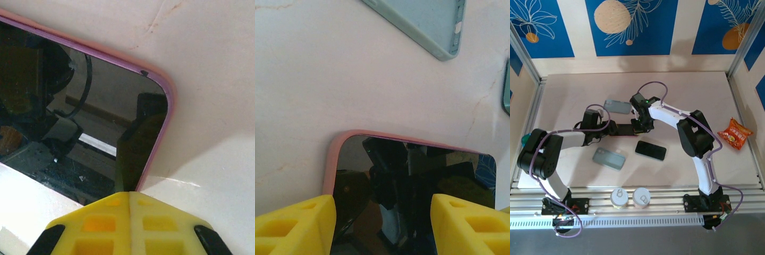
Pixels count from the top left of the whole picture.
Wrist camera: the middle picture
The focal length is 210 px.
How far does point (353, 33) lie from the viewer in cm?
12.1

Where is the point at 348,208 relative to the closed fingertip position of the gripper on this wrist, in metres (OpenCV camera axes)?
(-0.016, 0.003, 0.003)

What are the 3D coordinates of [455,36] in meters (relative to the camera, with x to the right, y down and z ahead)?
(0.061, -0.078, 0.177)

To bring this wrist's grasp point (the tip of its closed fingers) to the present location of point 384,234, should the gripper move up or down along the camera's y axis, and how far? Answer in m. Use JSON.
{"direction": "down", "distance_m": 0.020}

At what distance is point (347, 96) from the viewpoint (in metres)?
0.116

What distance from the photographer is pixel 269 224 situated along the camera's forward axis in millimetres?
68

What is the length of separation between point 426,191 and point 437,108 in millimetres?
68

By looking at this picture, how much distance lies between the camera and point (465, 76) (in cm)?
19.1

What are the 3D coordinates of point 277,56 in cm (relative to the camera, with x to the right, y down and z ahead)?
(-4.9, -3.3, 9.5)

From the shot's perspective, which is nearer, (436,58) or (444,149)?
(444,149)

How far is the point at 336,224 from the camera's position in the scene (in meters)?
0.092

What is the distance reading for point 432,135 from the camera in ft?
0.519

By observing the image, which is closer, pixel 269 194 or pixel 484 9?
pixel 269 194

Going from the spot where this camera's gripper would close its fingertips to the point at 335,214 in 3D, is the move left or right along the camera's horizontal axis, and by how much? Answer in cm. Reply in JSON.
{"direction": "left", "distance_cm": 2.1}

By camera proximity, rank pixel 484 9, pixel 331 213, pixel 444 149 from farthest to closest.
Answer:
pixel 484 9 → pixel 444 149 → pixel 331 213

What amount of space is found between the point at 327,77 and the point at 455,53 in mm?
110

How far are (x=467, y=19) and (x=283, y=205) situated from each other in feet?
0.702

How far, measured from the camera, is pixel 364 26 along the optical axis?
0.126 metres

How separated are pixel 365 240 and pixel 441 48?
0.137 meters

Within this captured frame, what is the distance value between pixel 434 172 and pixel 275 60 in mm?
107

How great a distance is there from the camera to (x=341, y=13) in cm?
11.7

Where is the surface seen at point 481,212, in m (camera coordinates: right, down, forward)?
(0.034, 0.030, 0.072)

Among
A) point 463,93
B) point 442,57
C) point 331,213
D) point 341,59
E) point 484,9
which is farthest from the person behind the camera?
point 484,9

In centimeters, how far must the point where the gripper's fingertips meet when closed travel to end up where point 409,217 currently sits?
3.1

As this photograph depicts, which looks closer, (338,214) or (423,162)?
(338,214)

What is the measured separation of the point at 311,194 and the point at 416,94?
0.095m

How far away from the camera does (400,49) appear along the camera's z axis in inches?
5.62
